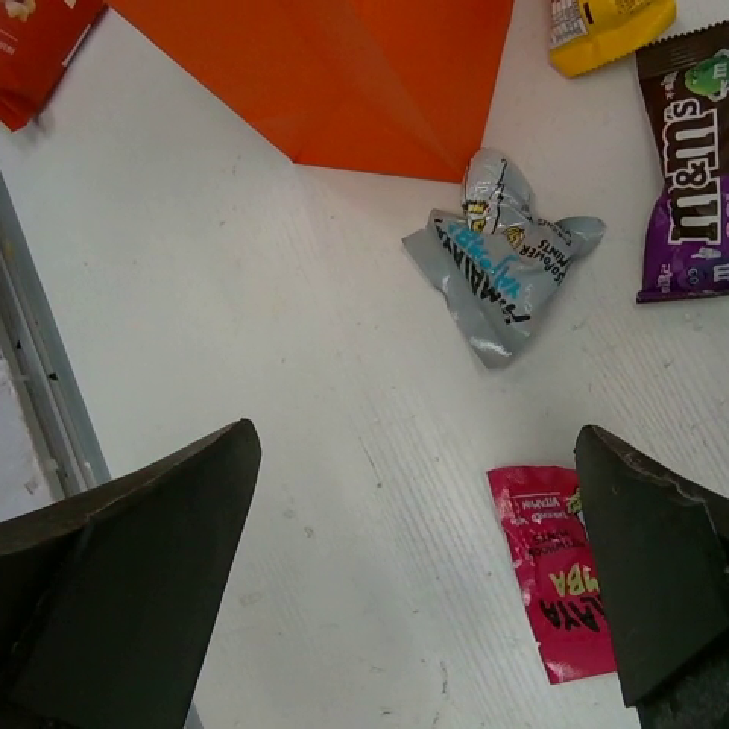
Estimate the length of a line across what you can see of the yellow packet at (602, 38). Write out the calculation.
True size ≈ 5.0 cm
Edge pixels: (552, 38), (655, 38)
Size in pixels = 655 - 552 = 103 px
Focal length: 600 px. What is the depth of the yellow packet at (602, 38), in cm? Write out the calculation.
Distance = focal length * true size / size in pixels = 600 * 5.0 / 103 = 29.1 cm
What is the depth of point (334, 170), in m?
0.343
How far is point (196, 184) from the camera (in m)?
0.367
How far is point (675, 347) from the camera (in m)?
0.286
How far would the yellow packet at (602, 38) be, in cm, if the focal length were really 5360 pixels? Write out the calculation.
Distance = focal length * true size / size in pixels = 5360 * 5.0 / 103 = 260.2 cm
